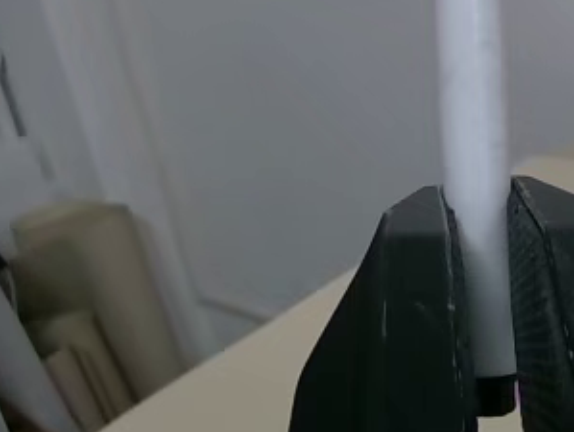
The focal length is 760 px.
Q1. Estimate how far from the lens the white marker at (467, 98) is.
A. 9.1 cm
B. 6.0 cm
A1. A.

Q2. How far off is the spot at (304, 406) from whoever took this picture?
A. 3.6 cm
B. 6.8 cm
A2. B.

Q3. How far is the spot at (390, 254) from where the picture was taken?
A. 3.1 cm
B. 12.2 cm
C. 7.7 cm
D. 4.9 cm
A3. C.

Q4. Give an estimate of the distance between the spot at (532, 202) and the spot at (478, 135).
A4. 1.2 cm

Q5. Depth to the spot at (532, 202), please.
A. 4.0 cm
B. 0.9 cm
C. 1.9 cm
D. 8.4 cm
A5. D.

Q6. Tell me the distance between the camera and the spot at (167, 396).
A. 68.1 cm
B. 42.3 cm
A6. B.

